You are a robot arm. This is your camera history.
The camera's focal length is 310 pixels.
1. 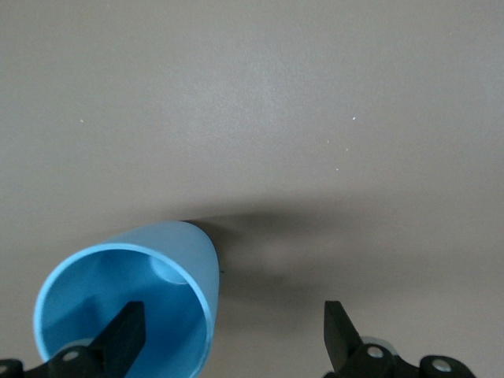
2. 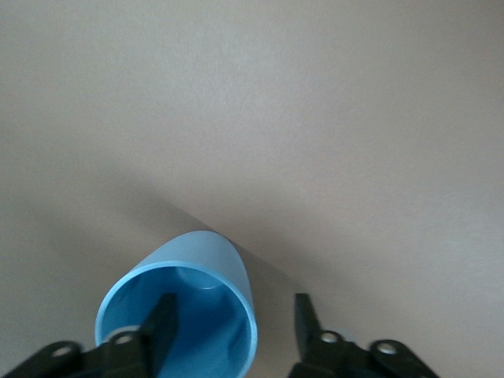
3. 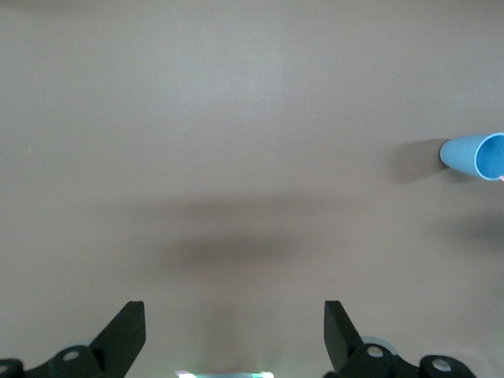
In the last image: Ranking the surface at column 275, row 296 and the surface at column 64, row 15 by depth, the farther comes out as the surface at column 275, row 296.
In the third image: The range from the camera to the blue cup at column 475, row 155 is 488 mm.
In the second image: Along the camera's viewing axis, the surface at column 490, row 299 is 246 mm out.
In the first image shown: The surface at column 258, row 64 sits 190 mm from the camera.
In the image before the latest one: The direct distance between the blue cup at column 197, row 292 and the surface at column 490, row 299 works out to 235 mm.
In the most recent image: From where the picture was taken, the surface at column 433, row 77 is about 537 mm away.
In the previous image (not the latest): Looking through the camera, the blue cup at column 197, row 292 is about 228 mm away.
